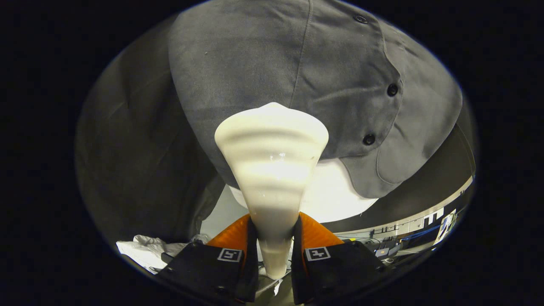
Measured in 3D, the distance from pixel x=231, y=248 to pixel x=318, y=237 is 7cm.
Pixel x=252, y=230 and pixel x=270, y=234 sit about 2cm from each other.
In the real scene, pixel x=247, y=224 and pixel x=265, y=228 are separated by 2cm, point to point.
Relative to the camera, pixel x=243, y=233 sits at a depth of 10cm.
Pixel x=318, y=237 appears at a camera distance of 9cm.
